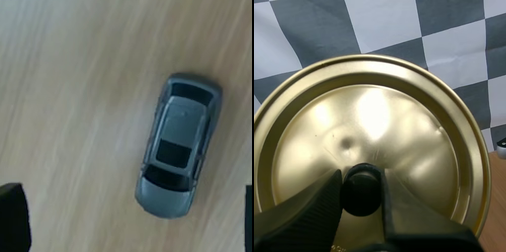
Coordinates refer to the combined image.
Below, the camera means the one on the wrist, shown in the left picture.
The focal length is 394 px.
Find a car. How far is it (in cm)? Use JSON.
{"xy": [179, 145], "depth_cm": 16.5}
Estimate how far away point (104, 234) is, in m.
0.20
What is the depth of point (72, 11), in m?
0.18
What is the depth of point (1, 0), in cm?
17.7
